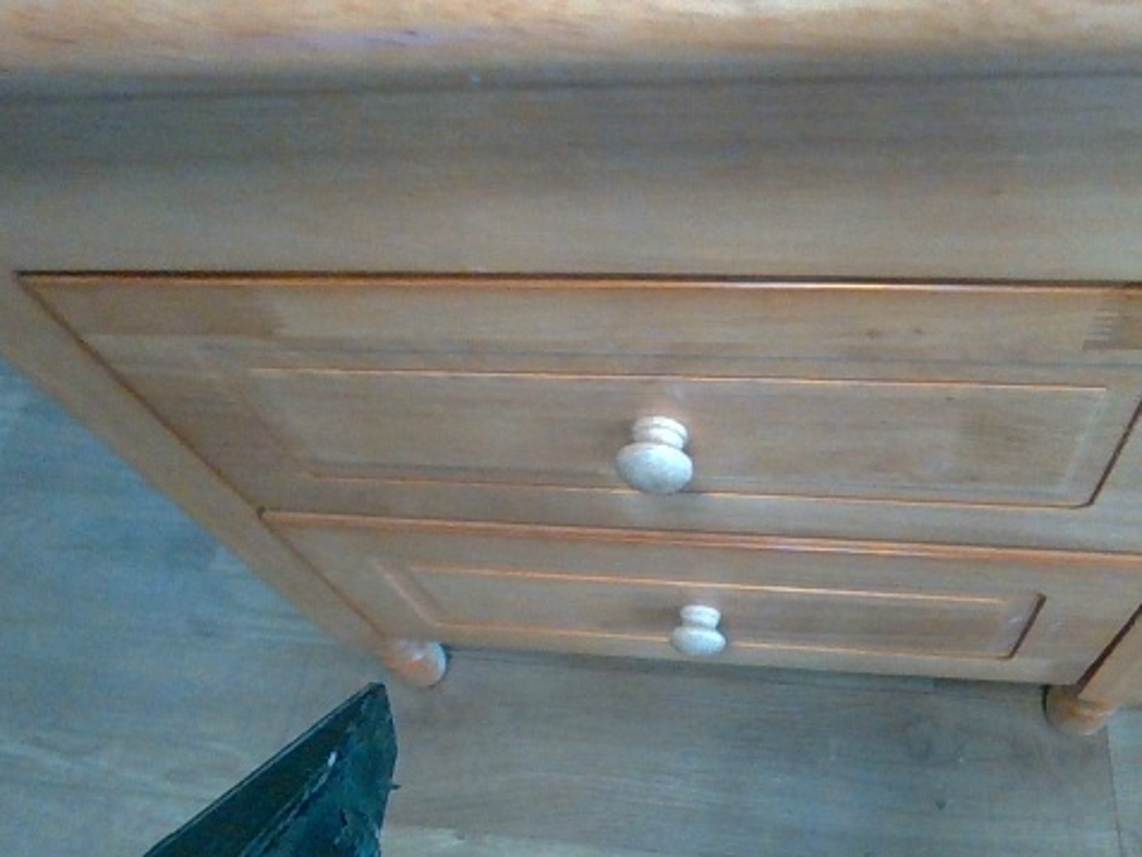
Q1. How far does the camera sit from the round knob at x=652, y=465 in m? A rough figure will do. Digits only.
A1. 0.30

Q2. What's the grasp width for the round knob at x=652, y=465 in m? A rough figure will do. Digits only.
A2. 0.02

